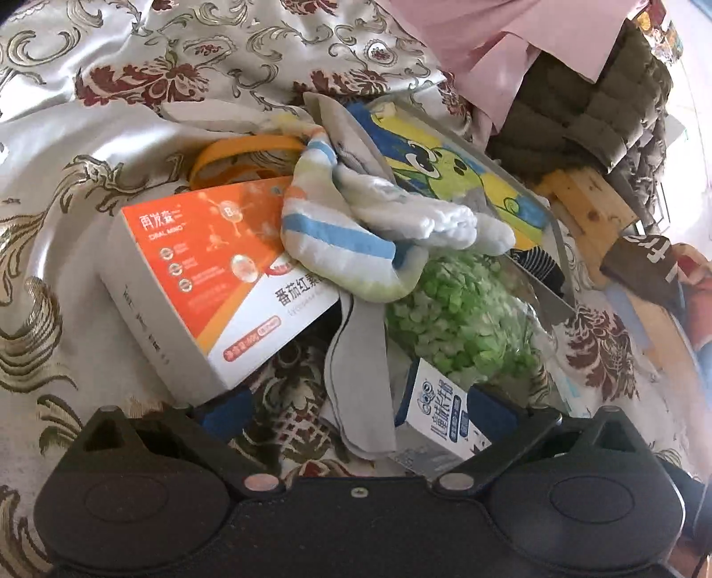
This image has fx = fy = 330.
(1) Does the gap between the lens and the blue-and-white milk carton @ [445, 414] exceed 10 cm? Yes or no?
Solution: Yes
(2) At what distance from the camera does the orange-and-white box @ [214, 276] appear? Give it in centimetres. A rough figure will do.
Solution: 11 cm
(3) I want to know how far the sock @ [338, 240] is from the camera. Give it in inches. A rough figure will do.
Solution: 6 in
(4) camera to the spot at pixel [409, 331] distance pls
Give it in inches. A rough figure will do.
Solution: 9 in
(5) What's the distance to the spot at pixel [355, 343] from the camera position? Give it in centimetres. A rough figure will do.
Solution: 17 cm
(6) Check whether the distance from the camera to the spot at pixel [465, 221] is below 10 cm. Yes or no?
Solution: No
